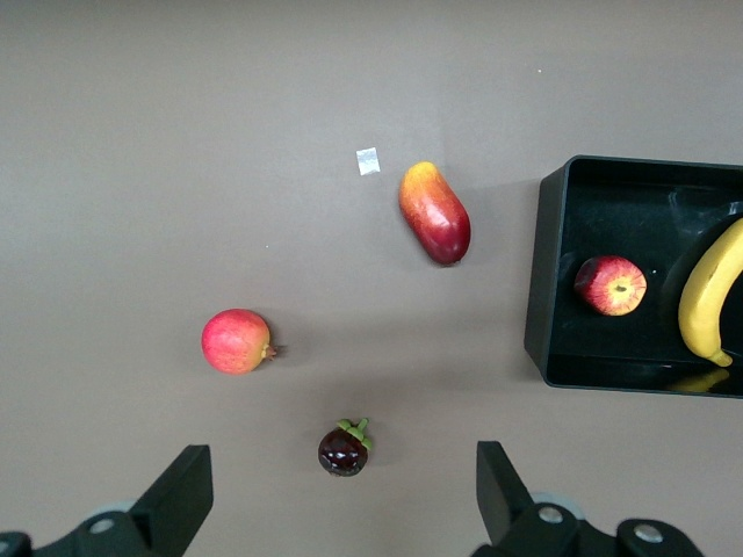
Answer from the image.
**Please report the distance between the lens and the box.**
About 0.487 m.

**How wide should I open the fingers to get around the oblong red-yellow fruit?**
About 0.062 m.

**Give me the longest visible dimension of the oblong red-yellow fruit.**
About 0.114 m.

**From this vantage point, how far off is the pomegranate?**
About 0.507 m.

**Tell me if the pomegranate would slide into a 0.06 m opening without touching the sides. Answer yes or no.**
No.

